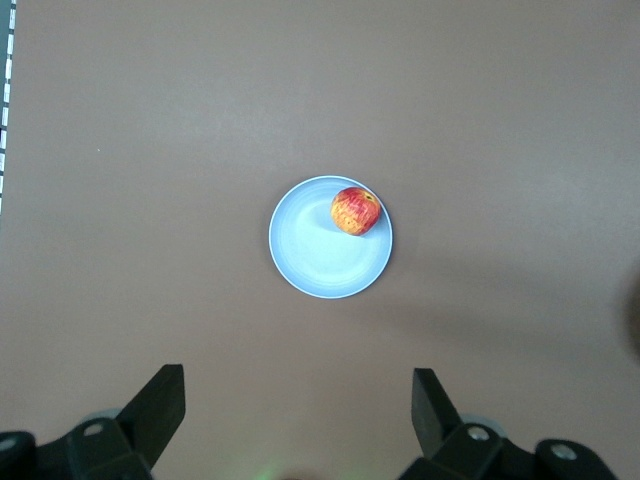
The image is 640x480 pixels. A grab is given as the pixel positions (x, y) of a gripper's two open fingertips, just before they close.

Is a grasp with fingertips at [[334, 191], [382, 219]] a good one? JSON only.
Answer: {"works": true}

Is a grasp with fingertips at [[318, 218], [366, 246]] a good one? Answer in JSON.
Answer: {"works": false, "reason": "slips"}

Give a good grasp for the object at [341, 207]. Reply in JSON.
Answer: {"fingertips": [[327, 200], [383, 218]]}

